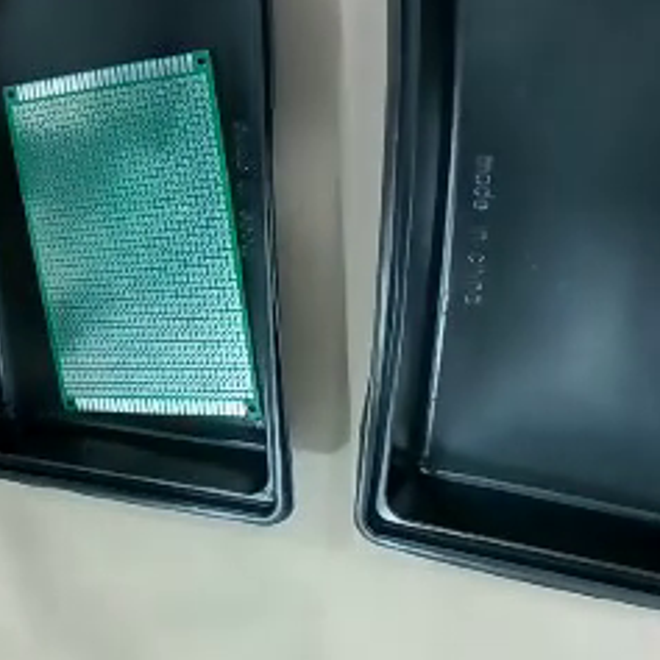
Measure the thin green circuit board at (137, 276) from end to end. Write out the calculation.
True size ≈ 12.0 cm
Opposite edges: (105, 68), (158, 412)
Size in the image = √((158 - 105)² + (412 - 68)²) = 348 px
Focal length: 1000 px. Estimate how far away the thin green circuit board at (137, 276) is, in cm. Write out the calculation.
Distance from the camera = focal length × true size / size in the image = 1000 × 12.0 / 348 = 34.5 cm
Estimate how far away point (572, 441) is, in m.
0.29
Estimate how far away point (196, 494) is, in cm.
32.7
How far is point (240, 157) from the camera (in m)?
0.30
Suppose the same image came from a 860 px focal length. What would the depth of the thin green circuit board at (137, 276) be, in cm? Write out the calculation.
Distance from the camera = focal length × true size / size in the image = 860 × 12.0 / 348 = 29.7 cm
